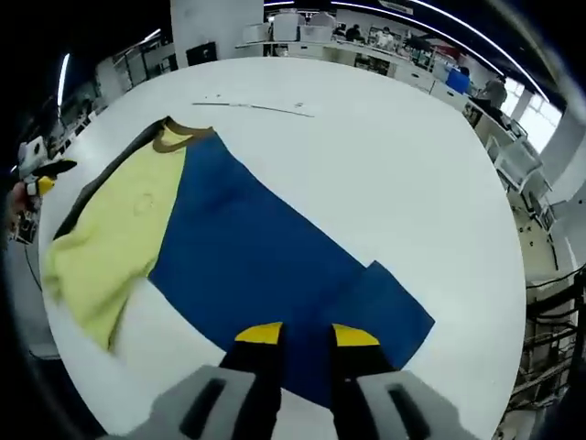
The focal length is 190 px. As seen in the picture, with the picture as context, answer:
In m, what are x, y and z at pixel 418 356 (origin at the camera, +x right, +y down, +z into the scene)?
(0.096, 0.101, 0.115)

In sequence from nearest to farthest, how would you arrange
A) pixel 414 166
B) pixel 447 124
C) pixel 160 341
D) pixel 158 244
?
1. pixel 160 341
2. pixel 158 244
3. pixel 414 166
4. pixel 447 124

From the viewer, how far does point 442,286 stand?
14.5 centimetres

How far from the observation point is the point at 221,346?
4.52 inches

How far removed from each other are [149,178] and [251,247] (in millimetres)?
187

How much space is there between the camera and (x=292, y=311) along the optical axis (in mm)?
132

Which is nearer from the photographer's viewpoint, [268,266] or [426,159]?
[268,266]

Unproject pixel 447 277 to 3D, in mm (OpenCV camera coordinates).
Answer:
(143, 43, 150)

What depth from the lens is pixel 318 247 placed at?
0.523 ft

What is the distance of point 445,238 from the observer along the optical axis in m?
0.17

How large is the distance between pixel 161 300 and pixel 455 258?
0.29m

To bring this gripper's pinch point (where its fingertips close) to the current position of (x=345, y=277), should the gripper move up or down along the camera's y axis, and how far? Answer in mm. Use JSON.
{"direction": "up", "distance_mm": 21}

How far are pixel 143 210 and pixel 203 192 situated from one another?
8.3 cm

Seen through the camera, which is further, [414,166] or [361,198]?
[414,166]

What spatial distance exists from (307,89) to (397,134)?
0.23m

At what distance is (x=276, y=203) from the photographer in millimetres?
177

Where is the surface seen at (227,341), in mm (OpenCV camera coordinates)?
(-55, 78, 117)

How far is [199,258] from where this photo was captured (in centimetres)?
14.4

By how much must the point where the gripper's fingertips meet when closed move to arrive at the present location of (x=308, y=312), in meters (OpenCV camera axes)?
(-0.008, 0.001, 0.005)

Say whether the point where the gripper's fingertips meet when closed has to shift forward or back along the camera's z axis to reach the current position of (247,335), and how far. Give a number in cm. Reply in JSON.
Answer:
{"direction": "back", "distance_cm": 3.3}

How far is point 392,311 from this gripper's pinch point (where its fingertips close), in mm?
59

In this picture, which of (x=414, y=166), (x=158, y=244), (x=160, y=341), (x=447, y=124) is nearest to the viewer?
(x=160, y=341)

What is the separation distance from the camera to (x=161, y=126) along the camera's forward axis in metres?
0.24

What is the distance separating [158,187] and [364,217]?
0.778 feet

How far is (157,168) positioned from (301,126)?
0.711ft

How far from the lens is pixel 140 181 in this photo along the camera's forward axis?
18.6 cm

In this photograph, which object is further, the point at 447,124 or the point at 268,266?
the point at 447,124
